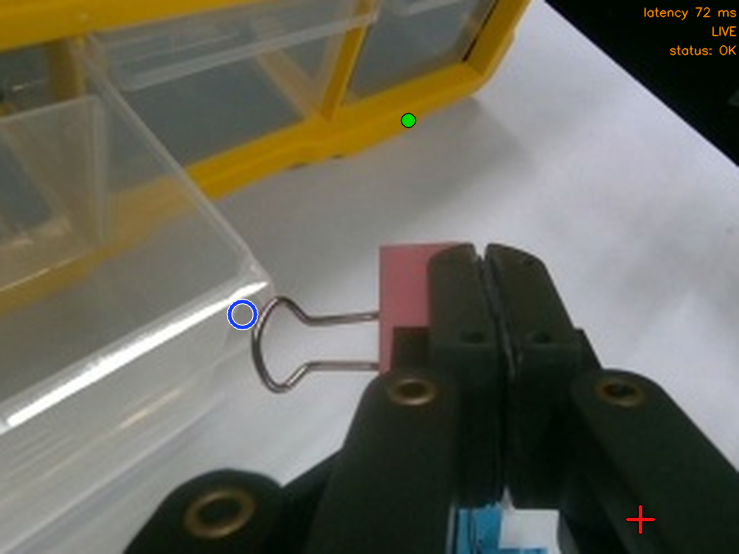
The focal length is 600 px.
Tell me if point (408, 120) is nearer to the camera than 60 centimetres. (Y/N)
Y
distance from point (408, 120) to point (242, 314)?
approx. 21.9 centimetres
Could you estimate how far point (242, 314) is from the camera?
approx. 15.3 centimetres
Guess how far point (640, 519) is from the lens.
approx. 5.3 centimetres
